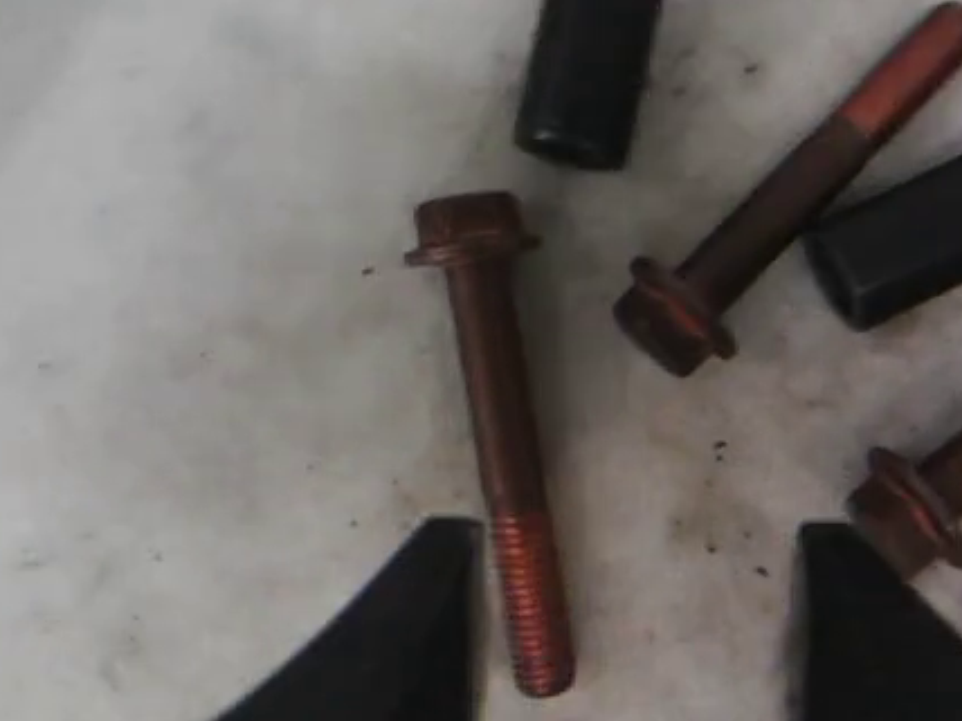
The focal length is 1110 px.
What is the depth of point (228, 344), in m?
0.169
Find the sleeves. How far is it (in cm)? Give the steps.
Location: (594, 43)
Edge pixels: (535, 34), (649, 60)
Size in the image = sqrt((649 - 535)**2 + (60 - 34)**2) = 117 px
True size ~ 1.7 cm
Depth = focal length * true size / size in the image = 1110 * 1.7 / 117 = 16.1 cm
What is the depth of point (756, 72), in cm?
17.5
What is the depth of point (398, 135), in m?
0.172
